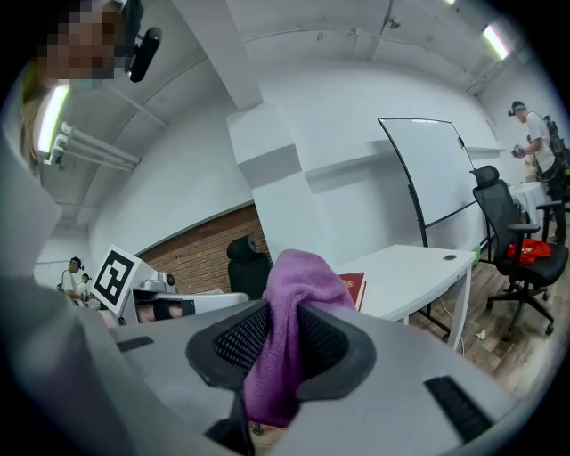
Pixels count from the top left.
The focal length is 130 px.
Could you check if the spot at 183,226 is closer to the camera than 59 cm? Format: JSON
Answer: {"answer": false}
The spot at 385,160 is how far from the camera? I need it in cm. Format: JSON
Answer: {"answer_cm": 99}
How far is the spot at 279,136 from where the picture was taken? I need it in cm. Format: JSON
Answer: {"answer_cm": 78}
How much distance separates the camera from the spot at 249,121? I need it in cm. Format: JSON
Answer: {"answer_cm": 81}
